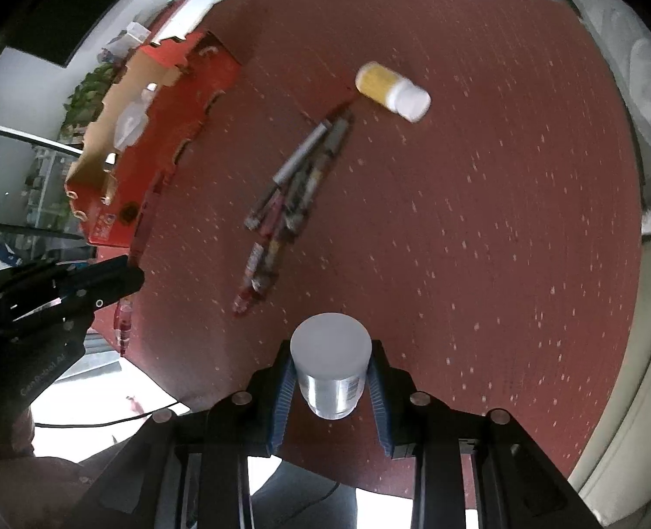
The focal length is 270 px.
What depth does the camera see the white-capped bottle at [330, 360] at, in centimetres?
9.7 centimetres.

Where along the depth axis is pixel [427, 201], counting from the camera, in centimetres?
21.0 centimetres.

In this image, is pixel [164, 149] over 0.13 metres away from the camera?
Yes.

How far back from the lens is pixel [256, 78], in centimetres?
27.8 centimetres.

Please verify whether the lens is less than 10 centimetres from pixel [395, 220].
No.

